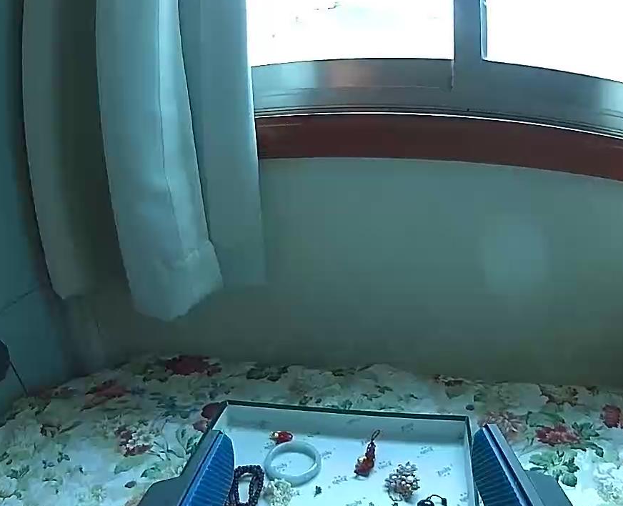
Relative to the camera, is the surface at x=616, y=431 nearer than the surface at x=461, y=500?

no

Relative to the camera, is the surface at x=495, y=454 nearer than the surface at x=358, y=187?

yes

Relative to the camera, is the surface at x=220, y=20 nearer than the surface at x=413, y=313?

yes

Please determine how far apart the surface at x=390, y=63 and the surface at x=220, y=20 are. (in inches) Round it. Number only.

13

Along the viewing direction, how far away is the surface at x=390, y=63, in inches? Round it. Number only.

30

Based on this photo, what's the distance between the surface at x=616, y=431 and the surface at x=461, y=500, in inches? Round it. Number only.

12

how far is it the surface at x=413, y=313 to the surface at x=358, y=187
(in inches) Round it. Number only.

9

